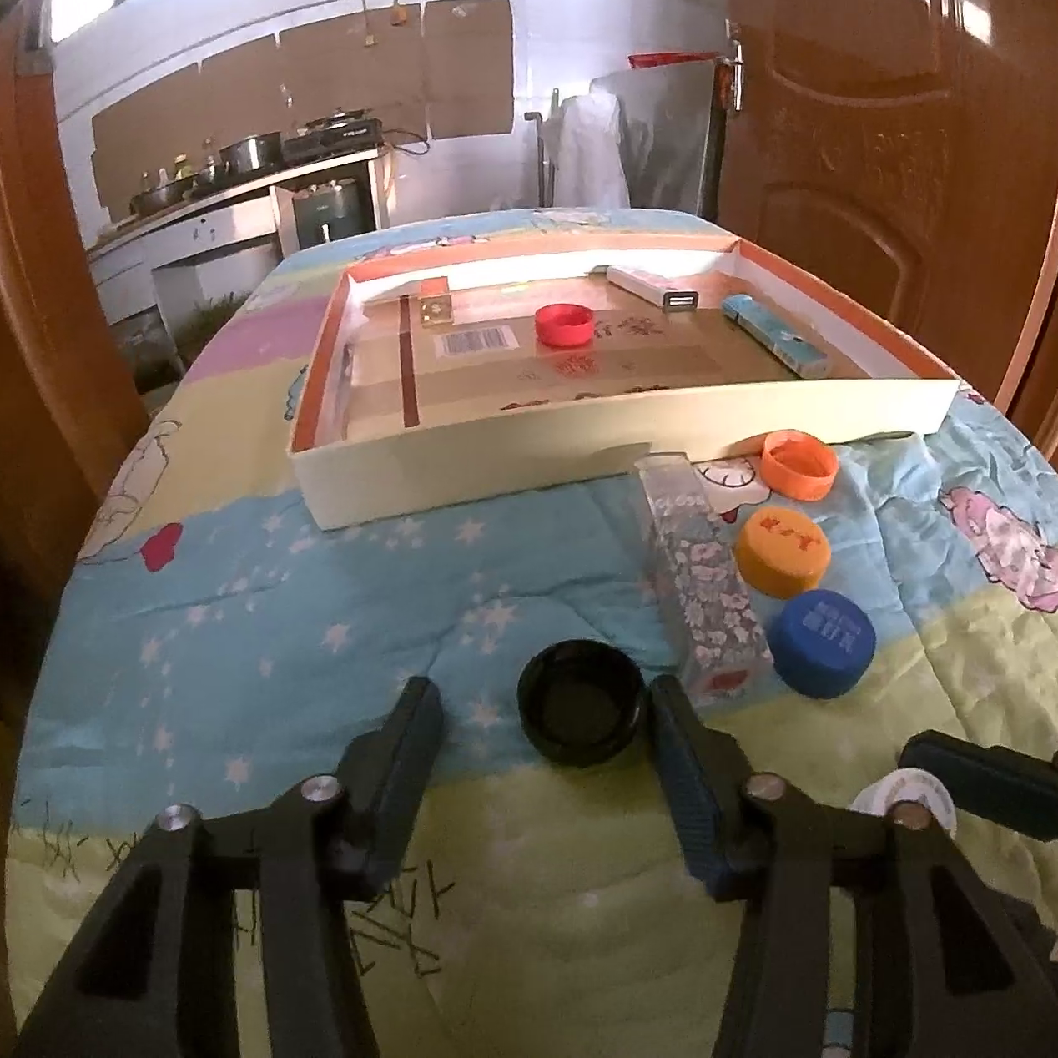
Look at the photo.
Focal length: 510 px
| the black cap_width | 2.9 centimetres |
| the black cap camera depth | 12.1 centimetres |
